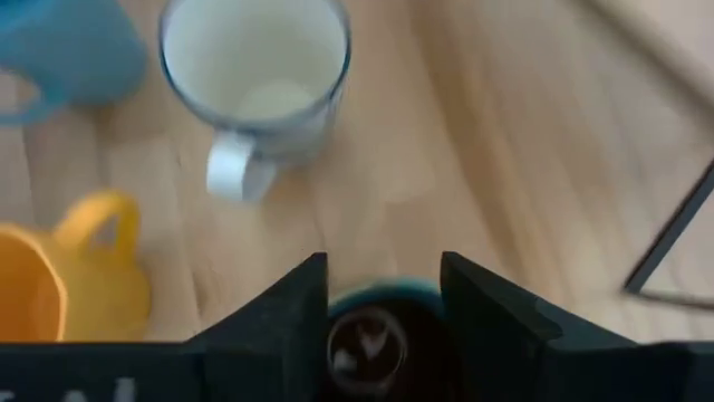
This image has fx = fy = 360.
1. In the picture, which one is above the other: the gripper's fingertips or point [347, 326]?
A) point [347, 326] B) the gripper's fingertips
B) the gripper's fingertips
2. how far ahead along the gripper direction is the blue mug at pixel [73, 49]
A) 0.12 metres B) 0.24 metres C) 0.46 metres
A) 0.12 metres
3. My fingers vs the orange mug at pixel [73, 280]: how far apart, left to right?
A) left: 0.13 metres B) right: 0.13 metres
A) left: 0.13 metres
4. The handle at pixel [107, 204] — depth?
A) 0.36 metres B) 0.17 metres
B) 0.17 metres
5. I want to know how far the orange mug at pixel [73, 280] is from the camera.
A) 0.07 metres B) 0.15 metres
B) 0.15 metres
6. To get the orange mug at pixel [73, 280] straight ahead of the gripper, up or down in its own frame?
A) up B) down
B) down
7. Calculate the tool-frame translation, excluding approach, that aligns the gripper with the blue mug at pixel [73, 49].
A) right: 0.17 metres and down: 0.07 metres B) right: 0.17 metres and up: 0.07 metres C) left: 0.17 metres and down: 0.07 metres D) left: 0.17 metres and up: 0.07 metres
D) left: 0.17 metres and up: 0.07 metres
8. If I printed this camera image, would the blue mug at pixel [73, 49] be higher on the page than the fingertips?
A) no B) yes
B) yes
